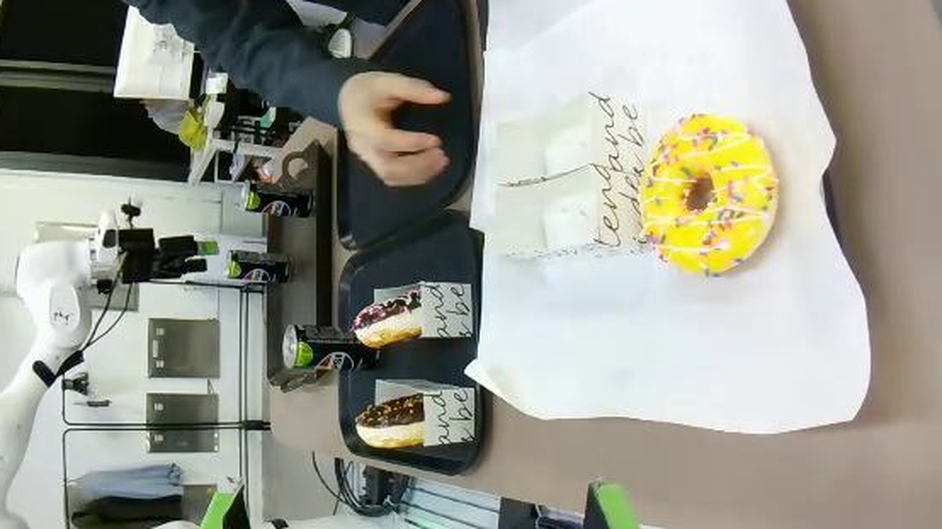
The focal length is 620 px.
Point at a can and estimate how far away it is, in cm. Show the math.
Location: (267, 199)
Endpoints: (242, 196), (311, 205)
Size in pixels = sqrt((311 - 242)^2 + (205 - 196)^2) = 70 px
True size: about 11.6 cm
Distance = focal length * true size / size in pixels = 620 * 11.6 / 70 = 102.7 cm
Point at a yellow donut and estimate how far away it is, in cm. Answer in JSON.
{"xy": [709, 187], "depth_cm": 31.6}
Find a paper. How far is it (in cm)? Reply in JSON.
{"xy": [638, 4], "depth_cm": 38.5}
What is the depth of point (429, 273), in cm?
66.7
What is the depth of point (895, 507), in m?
0.234
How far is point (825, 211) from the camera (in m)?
0.259
